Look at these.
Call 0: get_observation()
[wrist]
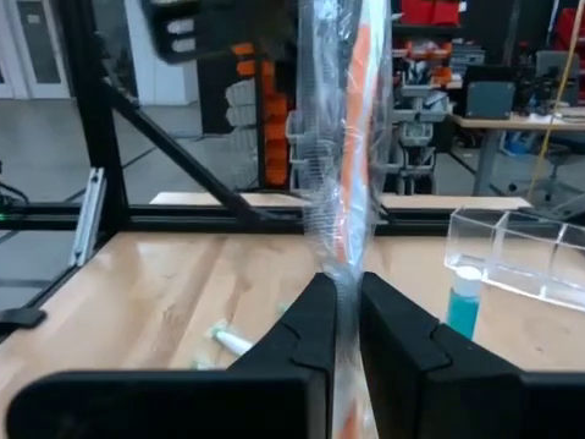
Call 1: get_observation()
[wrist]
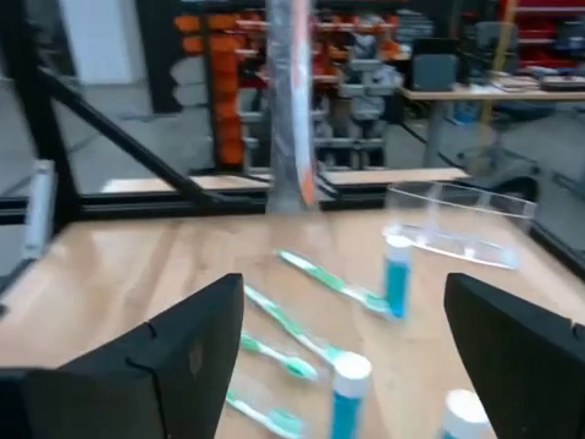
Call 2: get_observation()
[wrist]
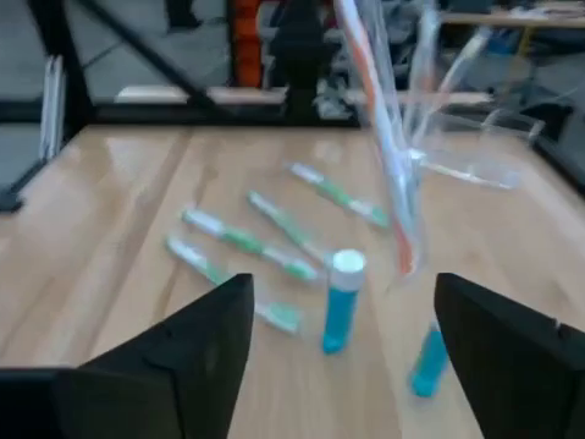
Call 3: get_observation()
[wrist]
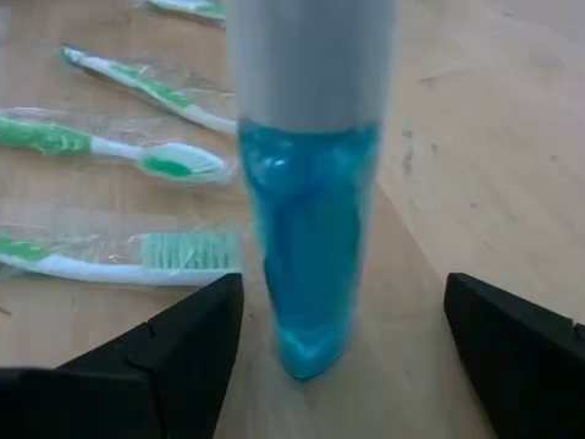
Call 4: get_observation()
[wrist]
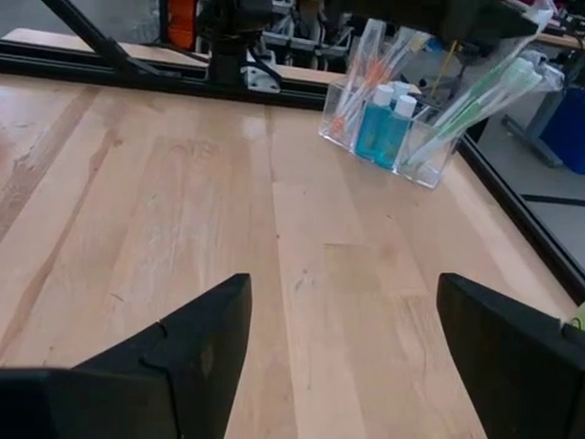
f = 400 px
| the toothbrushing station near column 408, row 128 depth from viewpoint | 1.6 feet |
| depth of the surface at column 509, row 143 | 9.3 feet |
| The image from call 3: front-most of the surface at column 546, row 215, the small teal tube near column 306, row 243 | The small teal tube near column 306, row 243 |
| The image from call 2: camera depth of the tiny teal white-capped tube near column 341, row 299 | 0.9 feet |
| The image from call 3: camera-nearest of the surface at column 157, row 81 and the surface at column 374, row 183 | The surface at column 374, row 183 |
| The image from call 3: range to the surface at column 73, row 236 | 0.5 feet |
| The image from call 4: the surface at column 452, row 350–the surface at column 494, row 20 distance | 1.2 feet |
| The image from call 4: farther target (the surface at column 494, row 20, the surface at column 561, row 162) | The surface at column 561, row 162 |
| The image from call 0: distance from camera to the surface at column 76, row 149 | 12.6 feet |
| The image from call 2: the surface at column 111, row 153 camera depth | 1.9 feet |
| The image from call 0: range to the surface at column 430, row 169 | 7.2 feet |
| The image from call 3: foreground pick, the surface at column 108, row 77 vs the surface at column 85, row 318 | The surface at column 85, row 318 |
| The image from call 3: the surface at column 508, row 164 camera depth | 0.5 feet |
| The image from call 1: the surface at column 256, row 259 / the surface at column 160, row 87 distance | 12.4 feet |
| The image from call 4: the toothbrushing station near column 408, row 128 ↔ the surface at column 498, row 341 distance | 1.4 feet |
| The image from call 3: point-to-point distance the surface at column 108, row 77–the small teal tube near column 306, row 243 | 0.6 feet |
